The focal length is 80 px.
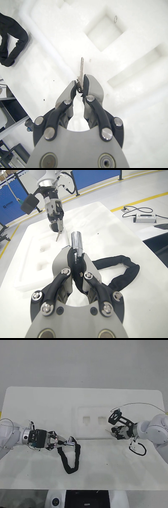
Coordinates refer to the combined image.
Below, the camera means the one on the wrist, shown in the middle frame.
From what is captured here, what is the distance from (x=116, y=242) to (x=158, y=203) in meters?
1.728

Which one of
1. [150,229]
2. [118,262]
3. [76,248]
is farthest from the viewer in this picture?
[150,229]

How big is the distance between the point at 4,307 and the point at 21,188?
3.225 m

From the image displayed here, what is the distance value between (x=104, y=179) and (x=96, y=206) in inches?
110.05

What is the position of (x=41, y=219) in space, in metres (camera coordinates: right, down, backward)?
(-1.268, -1.018, -2.248)

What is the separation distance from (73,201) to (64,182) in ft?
2.274

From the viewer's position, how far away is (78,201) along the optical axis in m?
2.244

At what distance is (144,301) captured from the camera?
0.188m

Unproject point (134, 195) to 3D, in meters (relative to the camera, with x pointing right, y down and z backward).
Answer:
(1.073, -1.253, -1.683)

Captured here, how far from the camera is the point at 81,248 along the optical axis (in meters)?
0.134

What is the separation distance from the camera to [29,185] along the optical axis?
2099 millimetres

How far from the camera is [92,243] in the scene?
0.339 metres

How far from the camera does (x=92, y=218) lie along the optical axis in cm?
46.1

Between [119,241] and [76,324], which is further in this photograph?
[119,241]

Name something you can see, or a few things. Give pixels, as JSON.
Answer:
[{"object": "chain lock", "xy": [76, 238]}]

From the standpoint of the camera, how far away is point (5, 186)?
1911 mm

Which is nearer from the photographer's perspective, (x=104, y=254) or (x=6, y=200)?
(x=104, y=254)

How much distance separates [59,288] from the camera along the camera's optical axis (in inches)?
2.99
